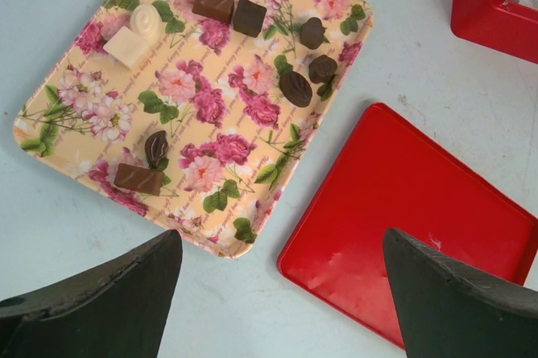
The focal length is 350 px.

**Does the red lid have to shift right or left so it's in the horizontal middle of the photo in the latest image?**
Left

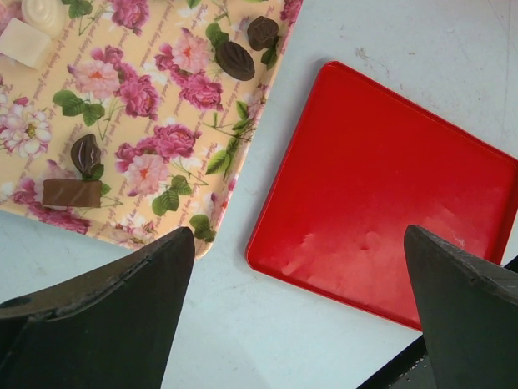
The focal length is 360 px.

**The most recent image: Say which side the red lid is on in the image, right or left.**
Right

